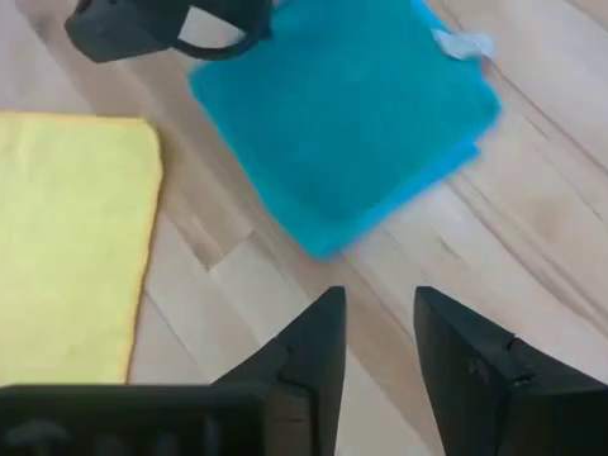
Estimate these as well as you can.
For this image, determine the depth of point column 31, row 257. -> 329 mm
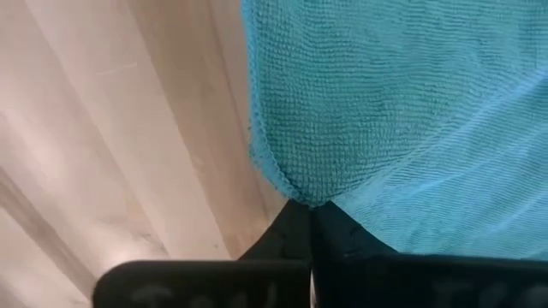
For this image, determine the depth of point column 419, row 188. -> 160 mm
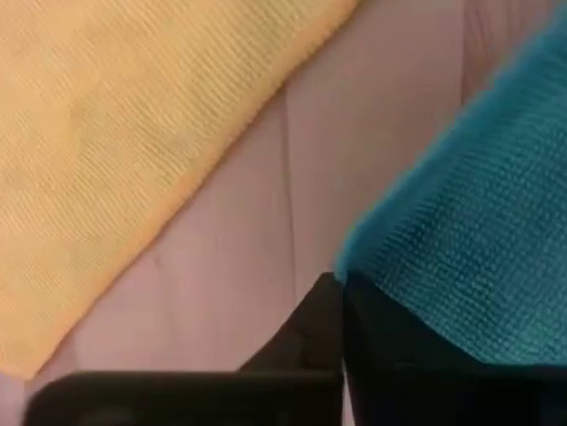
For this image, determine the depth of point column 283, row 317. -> 124 mm
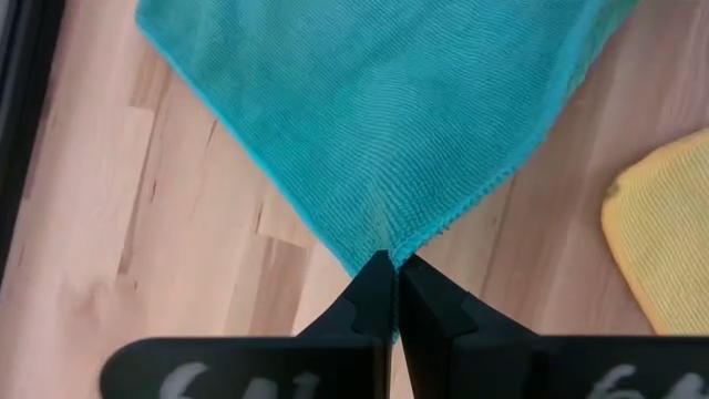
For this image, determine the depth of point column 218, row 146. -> 228 mm
